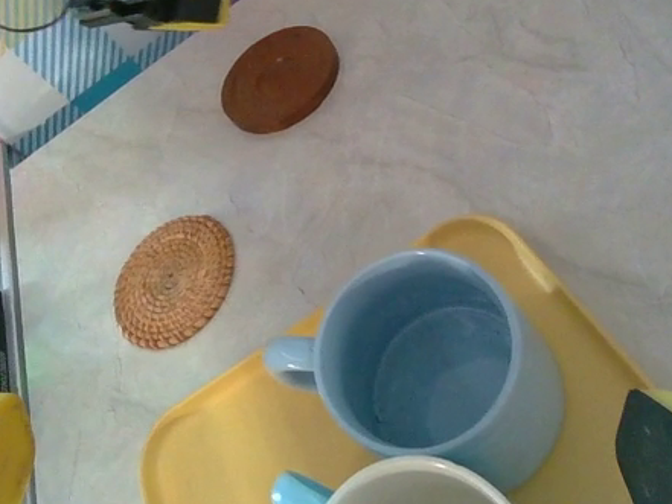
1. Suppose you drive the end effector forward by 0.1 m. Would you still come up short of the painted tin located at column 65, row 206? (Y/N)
There isn't a painted tin in this view.
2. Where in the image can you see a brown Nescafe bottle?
I don't see the brown Nescafe bottle anywhere in the frame.
